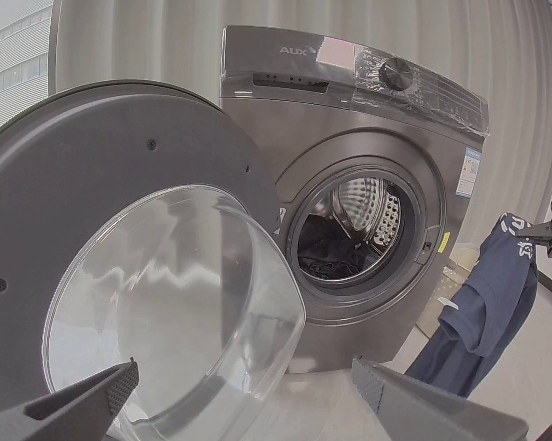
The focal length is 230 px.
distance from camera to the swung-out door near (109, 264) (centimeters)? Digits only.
13.3
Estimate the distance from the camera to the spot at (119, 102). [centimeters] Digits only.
11.2
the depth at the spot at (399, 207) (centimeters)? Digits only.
53.1
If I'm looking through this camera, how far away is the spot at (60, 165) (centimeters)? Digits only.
8.7
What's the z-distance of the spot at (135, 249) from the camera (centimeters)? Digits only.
15.4
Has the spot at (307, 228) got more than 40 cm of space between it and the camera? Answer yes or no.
Yes
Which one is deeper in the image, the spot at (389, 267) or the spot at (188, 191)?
spot at (389, 267)
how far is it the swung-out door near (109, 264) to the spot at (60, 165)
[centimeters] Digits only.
7.8
